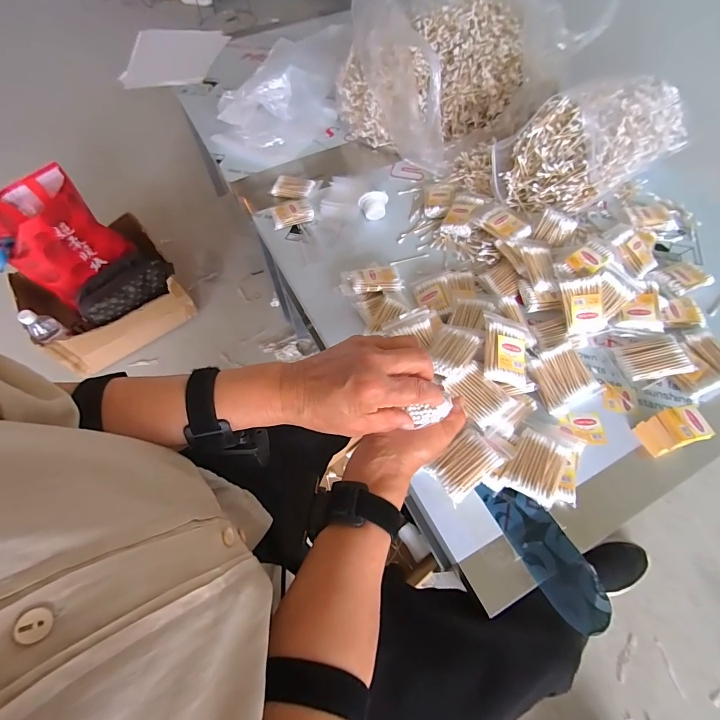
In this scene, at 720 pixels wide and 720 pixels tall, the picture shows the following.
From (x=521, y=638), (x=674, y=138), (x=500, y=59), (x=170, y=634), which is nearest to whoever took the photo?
(x=170, y=634)

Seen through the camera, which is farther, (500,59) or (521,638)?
(500,59)

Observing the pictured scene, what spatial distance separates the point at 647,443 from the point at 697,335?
0.608 feet

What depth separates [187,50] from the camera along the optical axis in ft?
3.75

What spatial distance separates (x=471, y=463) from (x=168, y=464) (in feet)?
1.05

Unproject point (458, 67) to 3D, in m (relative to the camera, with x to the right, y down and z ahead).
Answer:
(0.198, -0.586, 0.755)

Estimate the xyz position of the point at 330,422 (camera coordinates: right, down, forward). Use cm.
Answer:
(-2.3, 4.9, 29.4)

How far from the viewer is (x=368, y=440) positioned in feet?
1.14

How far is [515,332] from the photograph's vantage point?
48.5 centimetres

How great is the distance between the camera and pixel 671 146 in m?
0.69

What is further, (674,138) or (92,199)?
(92,199)

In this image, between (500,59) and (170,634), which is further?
(500,59)

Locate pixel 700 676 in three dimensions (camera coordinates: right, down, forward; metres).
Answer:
(0.637, 0.592, 0.704)

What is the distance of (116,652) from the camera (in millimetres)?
150

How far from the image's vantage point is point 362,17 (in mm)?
741

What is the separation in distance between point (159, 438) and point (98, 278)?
0.95 metres

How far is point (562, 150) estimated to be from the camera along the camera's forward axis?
59.8 cm

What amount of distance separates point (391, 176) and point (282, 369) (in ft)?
1.98

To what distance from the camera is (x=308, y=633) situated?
0.24 metres

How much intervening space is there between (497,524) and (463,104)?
2.645ft

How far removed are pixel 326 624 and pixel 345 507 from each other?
76mm

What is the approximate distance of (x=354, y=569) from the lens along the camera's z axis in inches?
10.61

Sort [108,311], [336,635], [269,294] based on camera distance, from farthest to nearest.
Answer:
[269,294] → [108,311] → [336,635]
